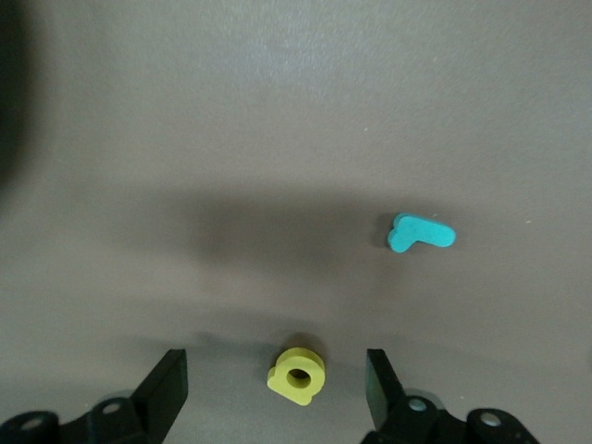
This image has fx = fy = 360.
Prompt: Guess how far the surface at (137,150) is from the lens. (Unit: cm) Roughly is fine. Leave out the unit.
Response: 15

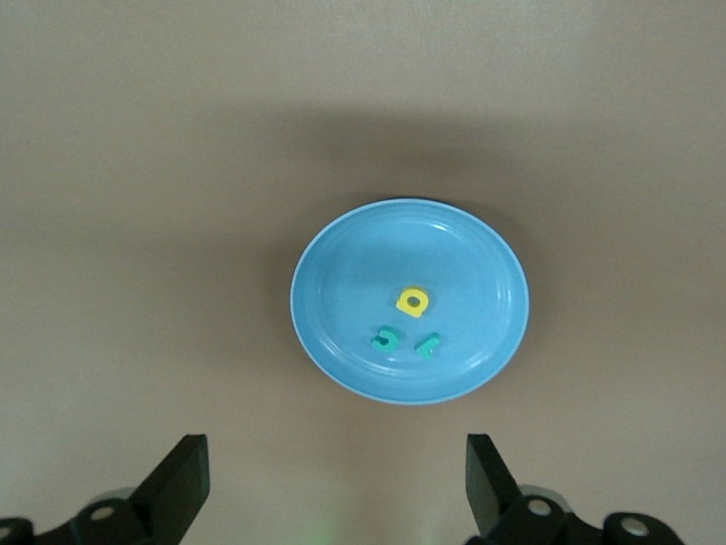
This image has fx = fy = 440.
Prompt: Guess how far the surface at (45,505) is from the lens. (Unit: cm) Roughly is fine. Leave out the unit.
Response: 59

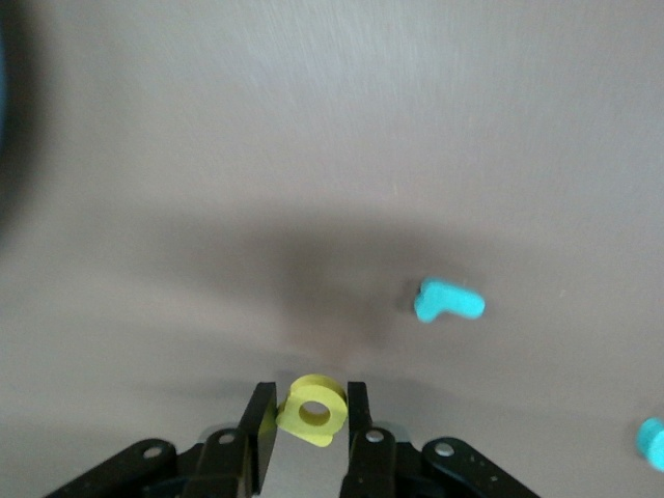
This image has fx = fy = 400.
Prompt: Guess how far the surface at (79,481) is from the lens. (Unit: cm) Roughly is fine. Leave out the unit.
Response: 10

